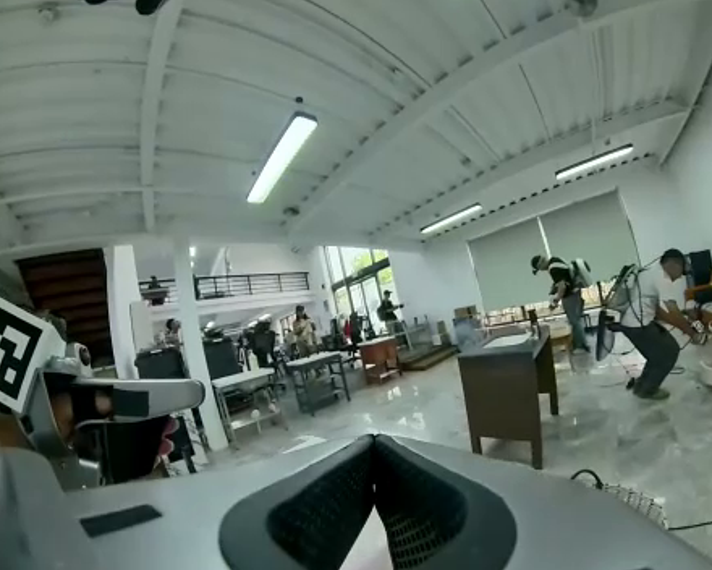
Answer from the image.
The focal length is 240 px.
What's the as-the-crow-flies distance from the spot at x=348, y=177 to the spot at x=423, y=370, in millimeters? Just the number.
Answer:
3486
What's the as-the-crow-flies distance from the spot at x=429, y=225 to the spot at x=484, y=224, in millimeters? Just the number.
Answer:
1242
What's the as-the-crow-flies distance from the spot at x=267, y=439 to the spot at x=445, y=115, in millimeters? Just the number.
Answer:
3982
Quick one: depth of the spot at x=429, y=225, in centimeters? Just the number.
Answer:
427.7
